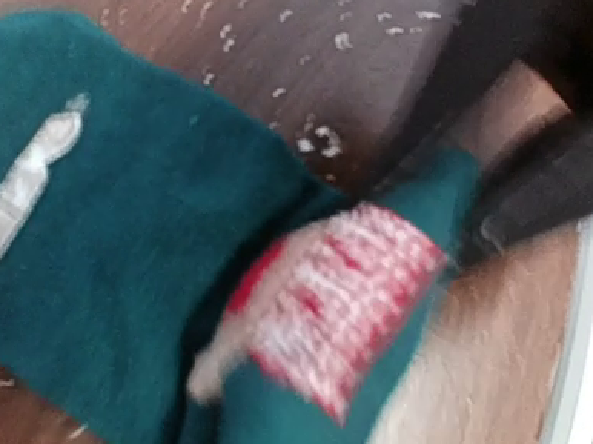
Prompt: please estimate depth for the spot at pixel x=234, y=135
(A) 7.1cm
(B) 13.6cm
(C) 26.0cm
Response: (B) 13.6cm

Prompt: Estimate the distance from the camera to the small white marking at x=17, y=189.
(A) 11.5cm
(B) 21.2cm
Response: (A) 11.5cm

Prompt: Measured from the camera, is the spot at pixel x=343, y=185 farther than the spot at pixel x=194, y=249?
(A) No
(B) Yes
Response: (B) Yes

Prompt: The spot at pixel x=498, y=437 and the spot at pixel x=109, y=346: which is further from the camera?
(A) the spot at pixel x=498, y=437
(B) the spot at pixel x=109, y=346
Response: (A) the spot at pixel x=498, y=437

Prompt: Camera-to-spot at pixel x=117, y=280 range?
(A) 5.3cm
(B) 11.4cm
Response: (B) 11.4cm

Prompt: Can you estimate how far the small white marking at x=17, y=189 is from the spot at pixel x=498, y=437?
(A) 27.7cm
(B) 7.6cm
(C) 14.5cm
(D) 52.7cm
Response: (C) 14.5cm

